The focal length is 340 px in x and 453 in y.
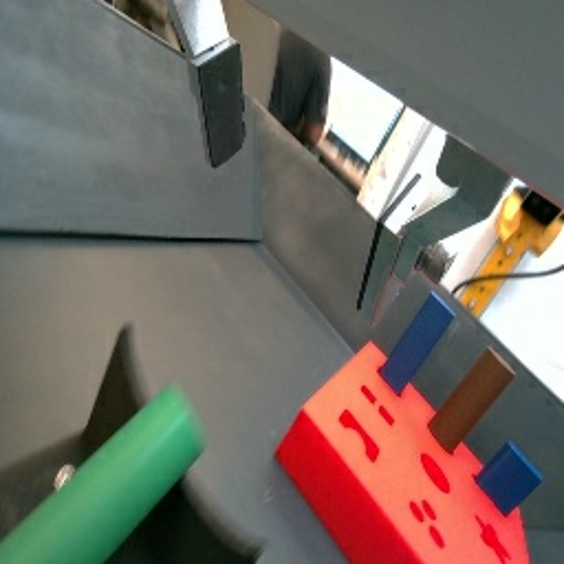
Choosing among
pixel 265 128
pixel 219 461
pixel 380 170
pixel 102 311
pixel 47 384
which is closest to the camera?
pixel 47 384

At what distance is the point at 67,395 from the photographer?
23.8 cm

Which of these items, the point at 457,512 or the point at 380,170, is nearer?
the point at 457,512

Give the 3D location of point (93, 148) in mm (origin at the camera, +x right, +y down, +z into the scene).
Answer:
(-196, -108, 368)

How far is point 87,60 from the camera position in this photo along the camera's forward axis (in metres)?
0.373

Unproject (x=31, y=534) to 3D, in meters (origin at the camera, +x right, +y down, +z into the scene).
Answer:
(-0.097, 0.075, 0.135)

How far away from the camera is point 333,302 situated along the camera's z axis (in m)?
0.578

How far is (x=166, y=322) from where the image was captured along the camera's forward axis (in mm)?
347

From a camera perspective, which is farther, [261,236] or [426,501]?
[261,236]

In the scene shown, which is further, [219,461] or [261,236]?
[261,236]

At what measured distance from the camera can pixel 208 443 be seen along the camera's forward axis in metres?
0.280

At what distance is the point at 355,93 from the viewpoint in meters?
2.020

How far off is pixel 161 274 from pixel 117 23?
23.7cm

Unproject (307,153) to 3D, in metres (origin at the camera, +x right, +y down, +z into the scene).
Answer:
(0.057, -0.175, 0.622)

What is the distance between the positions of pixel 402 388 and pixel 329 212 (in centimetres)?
26.6

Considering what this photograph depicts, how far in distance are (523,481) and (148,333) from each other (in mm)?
408

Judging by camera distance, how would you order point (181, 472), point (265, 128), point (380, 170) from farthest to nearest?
point (265, 128)
point (380, 170)
point (181, 472)

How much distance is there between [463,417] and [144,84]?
48.9 cm

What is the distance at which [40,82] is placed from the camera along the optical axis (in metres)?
0.329

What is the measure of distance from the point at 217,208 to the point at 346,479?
36.1cm

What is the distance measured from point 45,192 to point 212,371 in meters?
0.203

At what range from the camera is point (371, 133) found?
1.979 m

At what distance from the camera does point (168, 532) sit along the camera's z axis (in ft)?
0.605
